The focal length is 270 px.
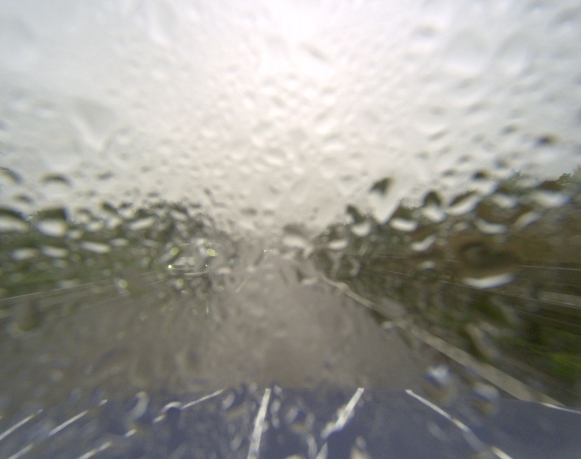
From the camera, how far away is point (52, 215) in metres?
24.0

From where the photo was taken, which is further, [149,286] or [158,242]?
[158,242]

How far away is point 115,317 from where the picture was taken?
21.2 feet

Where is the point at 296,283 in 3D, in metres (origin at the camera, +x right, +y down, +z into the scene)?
(0.19, 2.43, 11.96)

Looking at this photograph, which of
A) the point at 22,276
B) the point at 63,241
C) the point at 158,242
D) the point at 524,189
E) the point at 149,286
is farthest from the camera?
the point at 158,242

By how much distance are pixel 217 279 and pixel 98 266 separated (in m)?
18.3

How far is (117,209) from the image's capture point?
37971mm

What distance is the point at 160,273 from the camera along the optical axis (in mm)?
19910

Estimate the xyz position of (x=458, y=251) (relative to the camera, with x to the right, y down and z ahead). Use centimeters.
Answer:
(444, 63, 772)

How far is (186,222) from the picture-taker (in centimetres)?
6129

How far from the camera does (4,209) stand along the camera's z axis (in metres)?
20.1

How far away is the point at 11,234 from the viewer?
19.7 metres

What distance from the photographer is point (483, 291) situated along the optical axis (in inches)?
336

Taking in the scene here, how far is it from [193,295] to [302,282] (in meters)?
4.79

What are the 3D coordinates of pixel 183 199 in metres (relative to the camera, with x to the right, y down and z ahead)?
(-26.99, -7.40, 66.70)

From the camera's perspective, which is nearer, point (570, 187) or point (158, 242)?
point (570, 187)

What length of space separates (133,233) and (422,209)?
194 feet

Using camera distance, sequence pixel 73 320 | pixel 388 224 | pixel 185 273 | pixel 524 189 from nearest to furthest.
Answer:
pixel 73 320 → pixel 185 273 → pixel 524 189 → pixel 388 224

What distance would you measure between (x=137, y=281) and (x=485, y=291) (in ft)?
51.9

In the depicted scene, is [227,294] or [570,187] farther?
[570,187]

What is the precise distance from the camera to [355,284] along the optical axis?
34.7 feet

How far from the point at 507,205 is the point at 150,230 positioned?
5142 centimetres

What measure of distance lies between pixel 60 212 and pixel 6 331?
2477 cm
